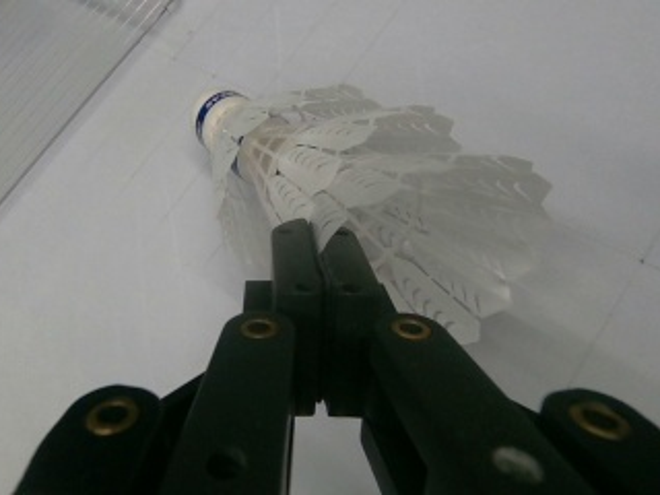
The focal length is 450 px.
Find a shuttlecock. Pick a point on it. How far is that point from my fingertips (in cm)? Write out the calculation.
Where the fingertips would meet: at (309, 273), depth ≈ 11.2 cm
Shuttlecock: at (353, 194), depth ≈ 11.1 cm
Ahead = object depth - fingertip depth = 11.1 - 11.2 = -0.1 cm
Right of the fingertips ≈ 1.1 cm
Down from the fingertips ≈ -1.9 cm
Straight-line distance = √(ahead² + right² + down²) = √((-0.1)² + 1.1² + (-1.9)²) = 2.2 cm
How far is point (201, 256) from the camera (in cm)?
17.9
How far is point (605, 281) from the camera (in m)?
0.13
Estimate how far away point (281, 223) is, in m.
0.12
